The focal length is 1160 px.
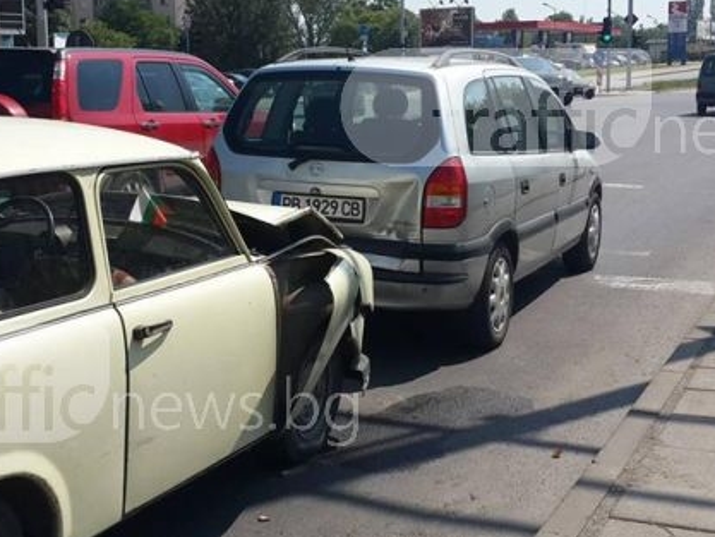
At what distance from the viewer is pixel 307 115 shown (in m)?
6.89

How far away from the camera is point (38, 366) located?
3355 mm

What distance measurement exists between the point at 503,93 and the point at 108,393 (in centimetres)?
453

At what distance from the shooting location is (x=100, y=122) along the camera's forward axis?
1012 cm

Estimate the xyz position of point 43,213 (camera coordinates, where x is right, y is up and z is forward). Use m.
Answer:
(-0.98, 0.17, 3.60)

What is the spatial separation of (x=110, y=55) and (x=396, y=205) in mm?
4978

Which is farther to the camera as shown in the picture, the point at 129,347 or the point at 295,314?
the point at 295,314

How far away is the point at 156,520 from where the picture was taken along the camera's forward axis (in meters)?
4.60

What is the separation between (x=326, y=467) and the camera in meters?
5.23

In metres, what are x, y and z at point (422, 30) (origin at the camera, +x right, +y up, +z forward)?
(4.32, 15.77, 76.42)

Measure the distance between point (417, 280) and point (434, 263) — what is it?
0.14 meters

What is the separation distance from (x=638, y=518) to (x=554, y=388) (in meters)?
1.97

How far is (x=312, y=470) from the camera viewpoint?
518 centimetres

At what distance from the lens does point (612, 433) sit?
572cm

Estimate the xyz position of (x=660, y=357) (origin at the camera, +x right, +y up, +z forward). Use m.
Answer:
(1.83, -0.53, 7.17)

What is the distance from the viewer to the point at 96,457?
3.58 m

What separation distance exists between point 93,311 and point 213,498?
1487 mm

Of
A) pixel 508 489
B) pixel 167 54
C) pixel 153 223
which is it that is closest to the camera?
pixel 153 223

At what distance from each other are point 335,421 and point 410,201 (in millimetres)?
1411

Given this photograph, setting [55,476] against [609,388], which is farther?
[609,388]

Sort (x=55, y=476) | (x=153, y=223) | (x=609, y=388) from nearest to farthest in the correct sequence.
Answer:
(x=55, y=476) → (x=153, y=223) → (x=609, y=388)

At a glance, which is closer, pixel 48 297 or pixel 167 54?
pixel 48 297

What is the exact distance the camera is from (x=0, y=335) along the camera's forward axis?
332cm
